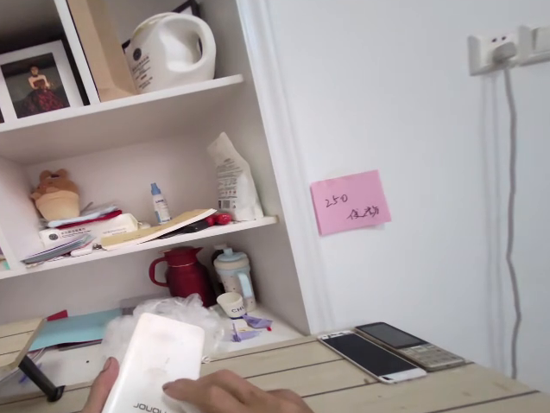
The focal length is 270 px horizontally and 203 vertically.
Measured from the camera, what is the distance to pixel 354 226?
69.5 cm

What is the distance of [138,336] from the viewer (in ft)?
0.794

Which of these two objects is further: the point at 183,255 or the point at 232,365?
the point at 183,255

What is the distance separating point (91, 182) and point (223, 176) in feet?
1.335

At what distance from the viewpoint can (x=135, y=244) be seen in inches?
19.69

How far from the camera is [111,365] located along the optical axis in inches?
7.83

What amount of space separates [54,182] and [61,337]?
0.622 meters

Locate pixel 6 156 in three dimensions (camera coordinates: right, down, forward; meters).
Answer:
(-0.676, -0.210, 0.554)

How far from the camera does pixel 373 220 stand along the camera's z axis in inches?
28.09

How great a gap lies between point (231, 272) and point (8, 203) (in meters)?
0.613

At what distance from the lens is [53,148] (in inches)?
25.01

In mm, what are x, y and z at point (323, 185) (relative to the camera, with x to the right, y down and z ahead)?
(81, -49, 644)

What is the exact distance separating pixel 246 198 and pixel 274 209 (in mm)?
66

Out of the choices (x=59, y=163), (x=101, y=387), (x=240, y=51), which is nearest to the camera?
(x=101, y=387)

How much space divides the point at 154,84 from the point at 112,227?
0.428 m

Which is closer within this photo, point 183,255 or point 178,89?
point 178,89

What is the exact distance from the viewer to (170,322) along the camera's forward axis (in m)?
0.274

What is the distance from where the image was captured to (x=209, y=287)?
0.842 meters

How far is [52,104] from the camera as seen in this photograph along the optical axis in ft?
1.563

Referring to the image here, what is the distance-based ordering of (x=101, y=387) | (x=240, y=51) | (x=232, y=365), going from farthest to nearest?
(x=240, y=51), (x=232, y=365), (x=101, y=387)

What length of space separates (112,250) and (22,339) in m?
0.263

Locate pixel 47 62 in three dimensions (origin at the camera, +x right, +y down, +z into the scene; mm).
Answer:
(-437, -413, 488)

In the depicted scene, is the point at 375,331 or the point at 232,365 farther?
the point at 375,331
